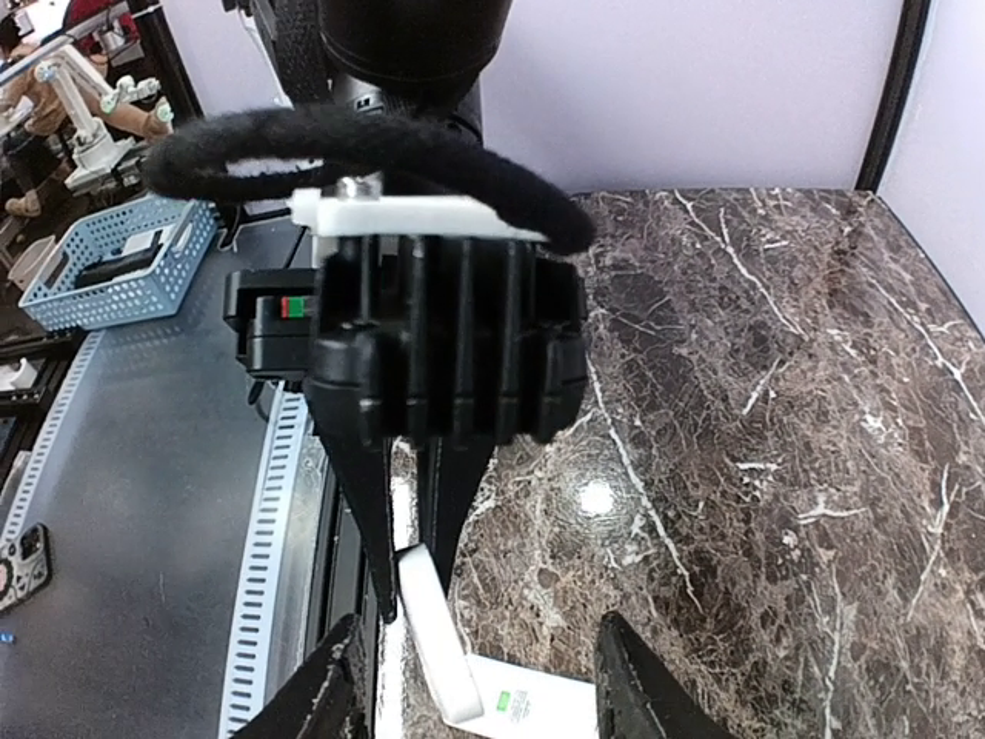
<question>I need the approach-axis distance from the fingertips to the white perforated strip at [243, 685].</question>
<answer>13.3 centimeters.</answer>
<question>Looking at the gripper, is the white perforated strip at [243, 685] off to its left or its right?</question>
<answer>Left.</answer>
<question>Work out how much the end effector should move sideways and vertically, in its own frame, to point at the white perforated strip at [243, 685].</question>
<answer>Left by 18.4 centimeters; down by 27.9 centimeters.</answer>
